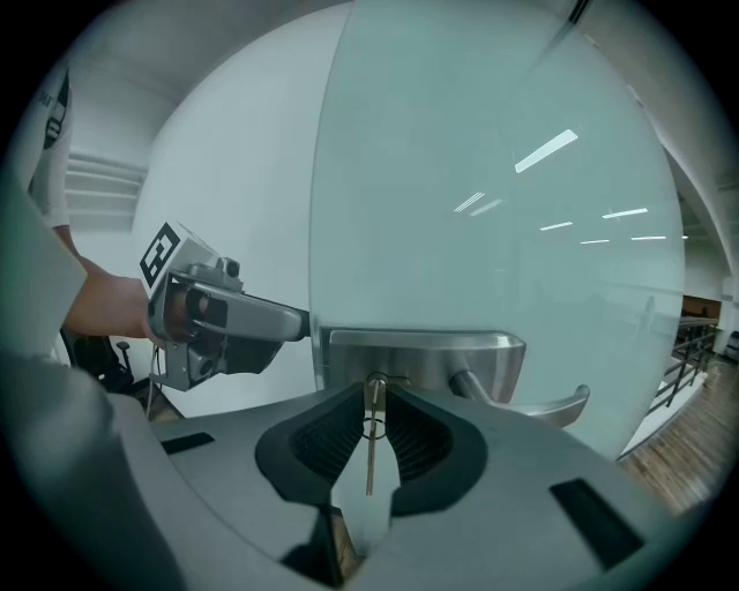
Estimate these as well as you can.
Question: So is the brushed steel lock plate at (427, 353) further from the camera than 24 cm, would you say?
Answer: No.

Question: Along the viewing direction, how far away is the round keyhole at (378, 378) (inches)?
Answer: 5.3 in.

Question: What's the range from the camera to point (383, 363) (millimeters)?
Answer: 133 mm.

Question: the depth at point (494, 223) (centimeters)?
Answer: 11.7 cm.

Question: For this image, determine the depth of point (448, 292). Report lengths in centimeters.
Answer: 12.9 cm.

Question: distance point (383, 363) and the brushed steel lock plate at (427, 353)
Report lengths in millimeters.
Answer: 35 mm.

